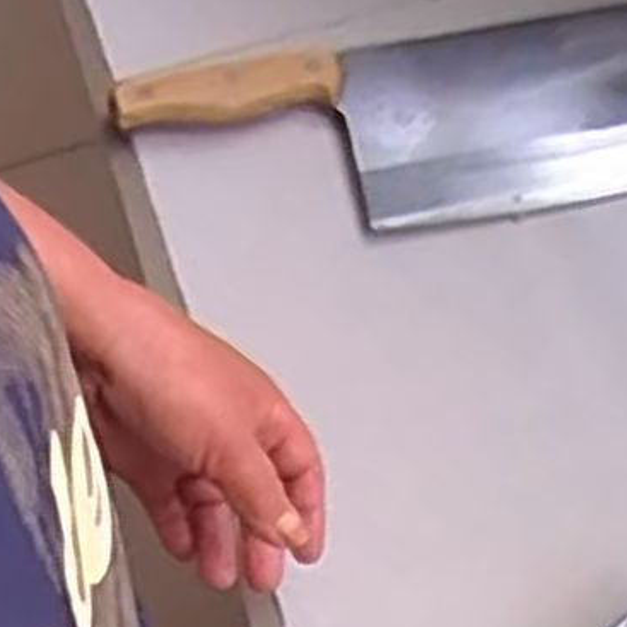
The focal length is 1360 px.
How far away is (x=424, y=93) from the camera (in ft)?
2.322

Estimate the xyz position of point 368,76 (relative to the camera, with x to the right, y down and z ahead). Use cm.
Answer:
(2.9, -12.1, 71.2)

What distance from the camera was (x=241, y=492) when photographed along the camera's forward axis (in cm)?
52.2

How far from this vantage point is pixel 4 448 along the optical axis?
0.277 m

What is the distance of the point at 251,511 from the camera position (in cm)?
52.4

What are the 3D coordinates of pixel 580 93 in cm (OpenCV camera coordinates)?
(13.7, -11.2, 70.2)

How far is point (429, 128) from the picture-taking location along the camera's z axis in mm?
700

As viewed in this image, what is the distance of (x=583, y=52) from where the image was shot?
28.24 inches

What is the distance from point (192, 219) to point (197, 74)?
7.4 cm

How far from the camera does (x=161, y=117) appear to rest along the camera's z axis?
0.704 metres

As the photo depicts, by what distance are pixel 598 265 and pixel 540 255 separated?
3.0cm

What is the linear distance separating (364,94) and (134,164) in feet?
0.401

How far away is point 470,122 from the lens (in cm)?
70.0

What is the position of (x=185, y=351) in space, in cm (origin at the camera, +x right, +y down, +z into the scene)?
(-4.7, 1.4, 51.1)

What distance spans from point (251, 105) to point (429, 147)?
9.2 cm

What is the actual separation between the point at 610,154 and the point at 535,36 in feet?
0.270

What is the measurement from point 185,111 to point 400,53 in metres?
0.119

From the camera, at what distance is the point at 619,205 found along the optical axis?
686 millimetres
